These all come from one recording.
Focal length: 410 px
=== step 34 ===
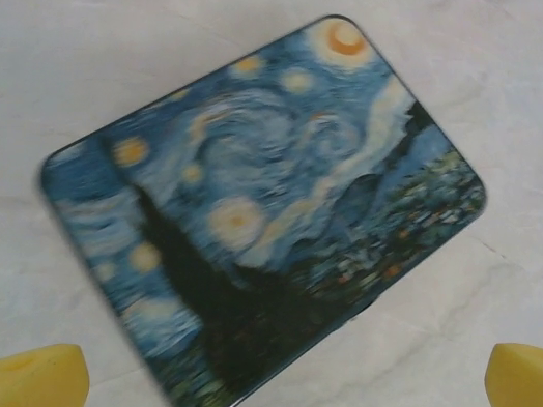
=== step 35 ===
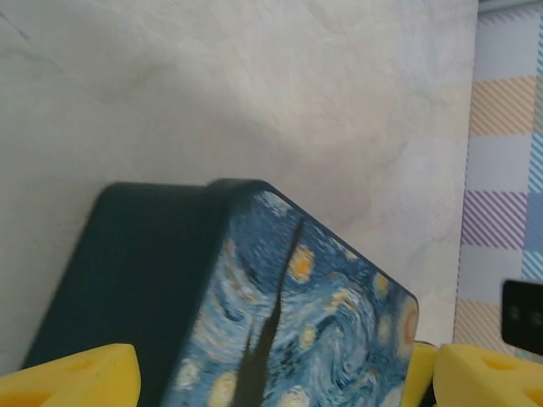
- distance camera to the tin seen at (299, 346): 13.9 cm.
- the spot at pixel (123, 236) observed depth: 13.6 cm.
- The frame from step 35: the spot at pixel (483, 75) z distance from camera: 63.9 cm.
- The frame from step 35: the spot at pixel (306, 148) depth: 26.6 cm.
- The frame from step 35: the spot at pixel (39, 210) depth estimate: 14.3 cm.
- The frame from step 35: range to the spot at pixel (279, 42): 23.9 cm.
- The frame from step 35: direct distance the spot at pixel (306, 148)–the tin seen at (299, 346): 15.4 cm.
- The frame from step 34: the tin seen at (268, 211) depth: 17.7 cm.
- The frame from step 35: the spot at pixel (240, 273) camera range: 11.4 cm.
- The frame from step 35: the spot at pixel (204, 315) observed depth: 10.4 cm.
